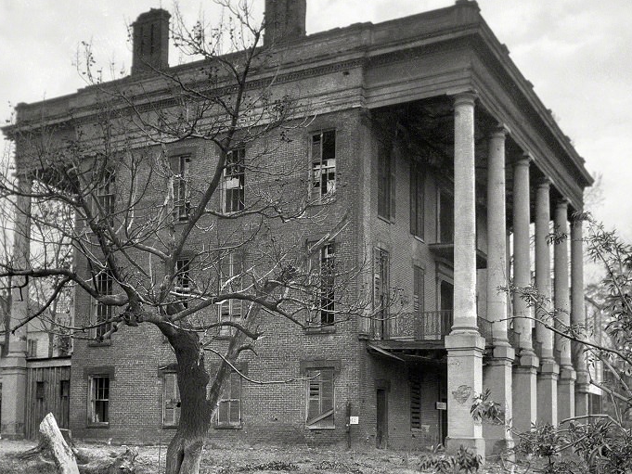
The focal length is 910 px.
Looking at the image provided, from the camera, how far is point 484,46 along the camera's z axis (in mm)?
28830

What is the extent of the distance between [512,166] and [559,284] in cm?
593

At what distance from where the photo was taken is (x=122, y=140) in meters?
27.9

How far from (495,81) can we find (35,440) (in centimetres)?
2096

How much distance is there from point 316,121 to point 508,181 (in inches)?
527

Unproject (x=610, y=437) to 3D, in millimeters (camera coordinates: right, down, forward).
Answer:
(2587, 1763, 8045)

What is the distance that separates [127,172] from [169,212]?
15.3 metres

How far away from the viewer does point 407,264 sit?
32604 millimetres

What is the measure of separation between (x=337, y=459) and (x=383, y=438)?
6194mm

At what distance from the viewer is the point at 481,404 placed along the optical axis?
8.41 m

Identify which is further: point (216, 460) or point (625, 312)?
point (216, 460)

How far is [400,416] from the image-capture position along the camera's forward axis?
30.8 meters

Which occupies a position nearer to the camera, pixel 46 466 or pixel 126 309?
pixel 126 309

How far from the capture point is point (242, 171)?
30.2 metres

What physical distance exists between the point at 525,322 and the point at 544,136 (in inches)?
323

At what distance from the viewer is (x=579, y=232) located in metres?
43.4

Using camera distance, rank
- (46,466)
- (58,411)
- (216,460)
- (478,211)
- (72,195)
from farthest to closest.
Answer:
(478,211), (58,411), (216,460), (46,466), (72,195)

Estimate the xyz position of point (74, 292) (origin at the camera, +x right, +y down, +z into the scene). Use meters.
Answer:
(-9.05, 2.09, 33.89)

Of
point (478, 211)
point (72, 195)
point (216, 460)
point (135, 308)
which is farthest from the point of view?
point (478, 211)

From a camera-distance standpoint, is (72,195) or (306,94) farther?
(306,94)

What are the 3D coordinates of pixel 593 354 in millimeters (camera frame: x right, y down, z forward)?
(2824, 1200, 9313)

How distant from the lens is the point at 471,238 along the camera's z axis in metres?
28.1

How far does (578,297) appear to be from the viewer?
40086mm
